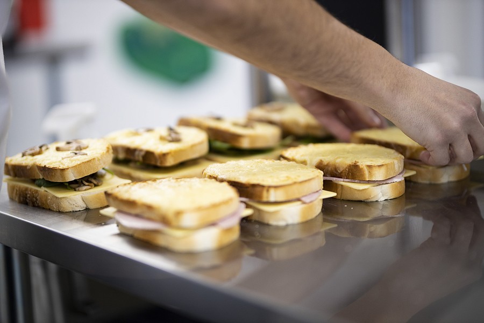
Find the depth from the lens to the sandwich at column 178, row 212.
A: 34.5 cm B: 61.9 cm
B
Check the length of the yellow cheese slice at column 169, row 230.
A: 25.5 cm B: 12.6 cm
B
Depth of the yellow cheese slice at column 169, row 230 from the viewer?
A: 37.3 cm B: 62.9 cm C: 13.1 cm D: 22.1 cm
B
